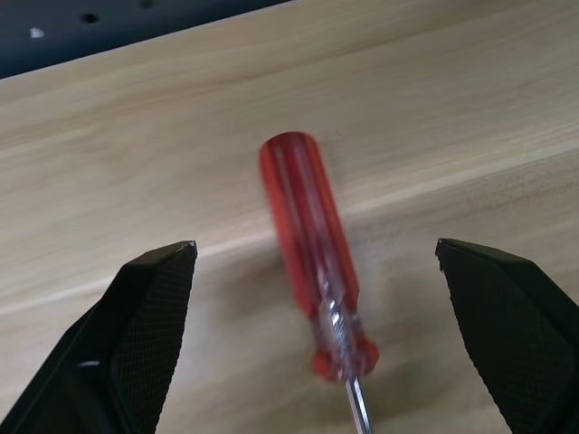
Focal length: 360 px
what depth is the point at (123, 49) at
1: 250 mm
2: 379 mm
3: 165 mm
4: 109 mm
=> 3
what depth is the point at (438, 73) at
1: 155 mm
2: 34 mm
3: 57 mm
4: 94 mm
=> 1
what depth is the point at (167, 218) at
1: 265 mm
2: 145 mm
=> 2
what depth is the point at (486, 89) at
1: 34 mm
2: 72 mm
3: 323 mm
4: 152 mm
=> 4
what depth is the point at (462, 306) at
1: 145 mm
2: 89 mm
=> 2
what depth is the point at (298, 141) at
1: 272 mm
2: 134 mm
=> 2
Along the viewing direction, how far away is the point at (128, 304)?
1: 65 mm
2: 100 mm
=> 1
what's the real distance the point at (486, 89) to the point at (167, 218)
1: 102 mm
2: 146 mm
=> 2
